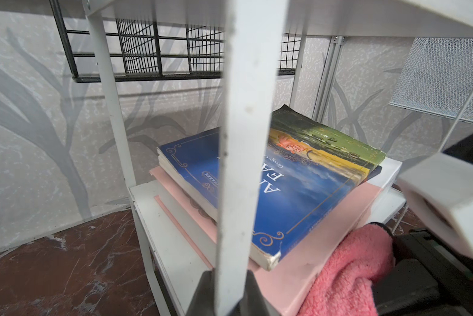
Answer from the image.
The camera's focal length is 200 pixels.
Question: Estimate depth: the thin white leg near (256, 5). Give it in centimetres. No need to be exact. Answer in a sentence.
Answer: The thin white leg near (256, 5) has a depth from the camera of 4 centimeters.

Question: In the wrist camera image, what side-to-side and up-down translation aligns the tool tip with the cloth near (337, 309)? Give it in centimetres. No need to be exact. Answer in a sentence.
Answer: In the wrist camera view, aligning the jaws with the cloth near (337, 309) takes a move of 6 centimeters right and 4 centimeters down.

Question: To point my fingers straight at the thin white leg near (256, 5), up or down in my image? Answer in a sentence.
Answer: In my own camera frame, to point at the thin white leg near (256, 5) I have to go up.

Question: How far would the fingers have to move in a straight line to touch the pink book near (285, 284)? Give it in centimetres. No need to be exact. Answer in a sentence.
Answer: The gap from the gripper tips to the pink book near (285, 284) is around 5 centimeters.

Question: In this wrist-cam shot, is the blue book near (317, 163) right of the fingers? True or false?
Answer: True

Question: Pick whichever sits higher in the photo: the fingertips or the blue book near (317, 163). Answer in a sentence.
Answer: In the photo, the blue book near (317, 163) appears higher than the fingertips.

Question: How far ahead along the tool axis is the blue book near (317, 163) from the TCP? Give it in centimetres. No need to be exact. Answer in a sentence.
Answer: The fingertips would draw even with the blue book near (317, 163) after a forward move of 12 centimeters.

